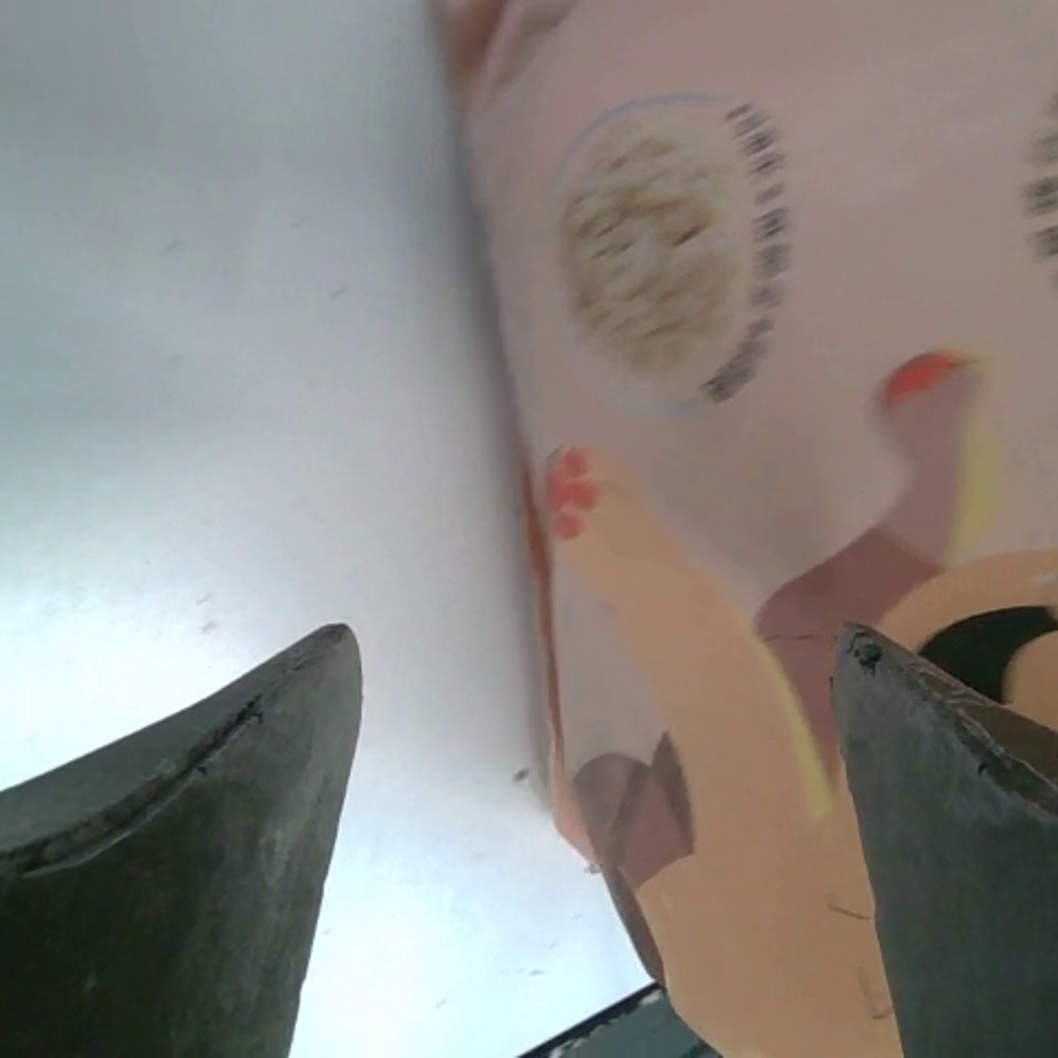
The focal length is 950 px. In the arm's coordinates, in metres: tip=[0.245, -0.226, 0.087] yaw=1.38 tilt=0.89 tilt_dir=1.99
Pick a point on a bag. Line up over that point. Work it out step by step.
Bag: pixel (783, 188)
Spot straight below the gripper: (328, 508)
Error right in the picture: about 0.045 m
Error up in the picture: about 0.066 m
Picture right, in the arm's axes = (cos(yaw), sin(yaw)) = (cos(1.38), sin(1.38)) = (0.190, 0.982)
Picture up, in the arm's axes = (-sin(yaw), cos(yaw)) = (-0.982, 0.190)
Move = error right * picture right + error up * picture up = 0.045 * (0.190, 0.982) + 0.066 * (-0.982, 0.190) = (-0.056, 0.057) m
New position = tip + move = (0.245, -0.226) + (-0.056, 0.057) = (0.189, -0.169) m
Length of the move = sqrt((-0.056)^2 + 0.057^2) = 0.080 m
Lined up before the move (within 0.02 m)? 0.080 >= 0.02, so no
